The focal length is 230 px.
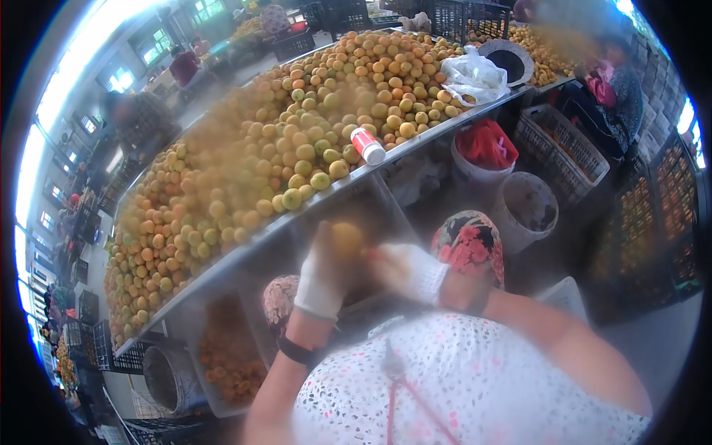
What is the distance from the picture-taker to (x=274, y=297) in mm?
439

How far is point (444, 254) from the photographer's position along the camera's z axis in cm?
42.7

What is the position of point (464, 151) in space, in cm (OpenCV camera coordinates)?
(41.0, -30.8, 83.2)

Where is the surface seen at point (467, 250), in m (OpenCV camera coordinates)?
(0.191, 0.045, 0.392)

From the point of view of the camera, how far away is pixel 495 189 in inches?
30.04

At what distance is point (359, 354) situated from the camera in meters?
0.248

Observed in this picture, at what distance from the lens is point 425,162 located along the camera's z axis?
3.096ft

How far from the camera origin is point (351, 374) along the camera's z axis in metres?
0.211

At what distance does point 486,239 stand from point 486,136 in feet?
1.787

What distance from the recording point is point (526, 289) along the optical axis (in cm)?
72.0

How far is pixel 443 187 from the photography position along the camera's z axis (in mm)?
980

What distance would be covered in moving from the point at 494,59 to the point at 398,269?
870mm

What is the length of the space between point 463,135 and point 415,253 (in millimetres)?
740

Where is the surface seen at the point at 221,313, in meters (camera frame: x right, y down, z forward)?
(-0.587, 0.357, 0.756)

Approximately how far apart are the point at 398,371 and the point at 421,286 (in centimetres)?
10.8

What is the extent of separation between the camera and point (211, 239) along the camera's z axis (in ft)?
1.710
